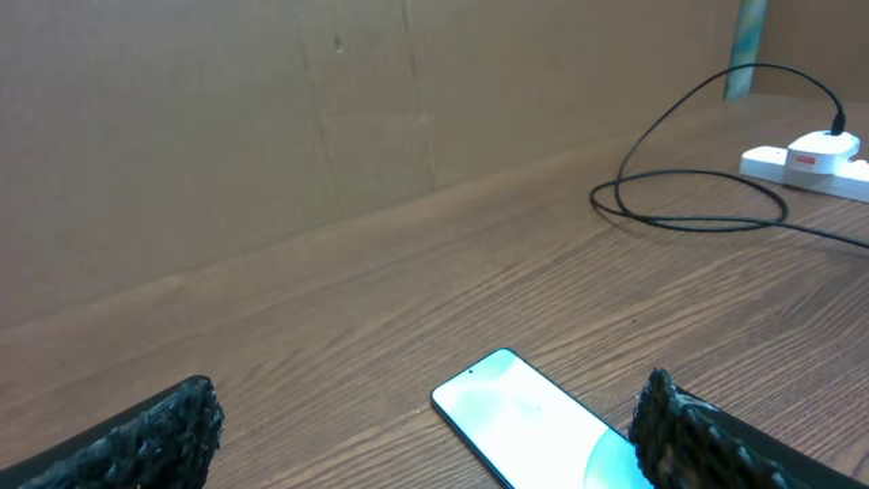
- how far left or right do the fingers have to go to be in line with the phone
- My estimate is 0.07 m to the right.
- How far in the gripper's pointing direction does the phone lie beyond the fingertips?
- 0.11 m in the pointing direction.
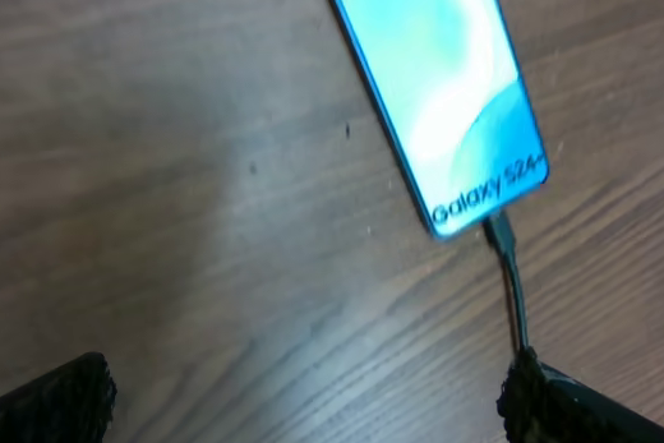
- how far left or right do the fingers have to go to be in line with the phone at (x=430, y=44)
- My estimate is 0.05 m to the right.
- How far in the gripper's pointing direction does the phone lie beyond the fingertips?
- 0.14 m in the pointing direction.
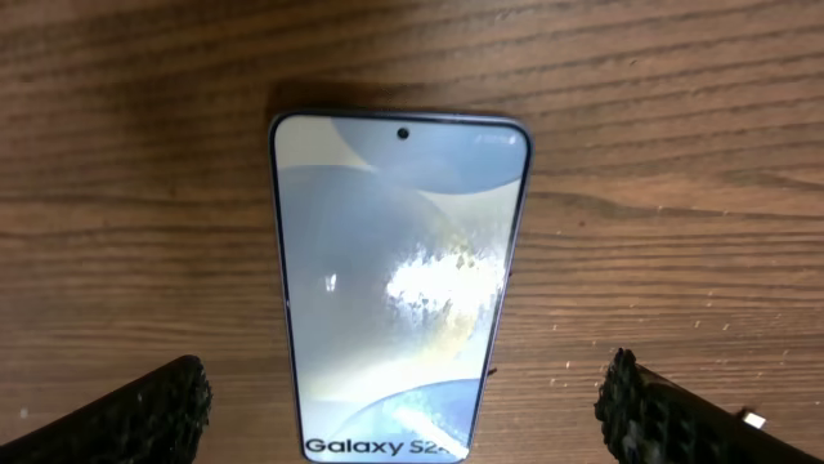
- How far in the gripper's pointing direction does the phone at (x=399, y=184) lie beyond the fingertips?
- 0.05 m in the pointing direction.
